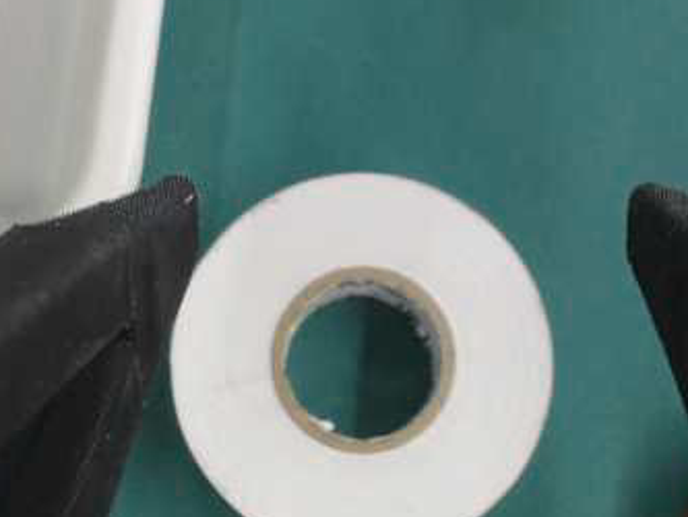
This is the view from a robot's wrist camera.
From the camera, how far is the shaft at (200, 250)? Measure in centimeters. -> no shaft in this image
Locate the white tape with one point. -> (472, 352)
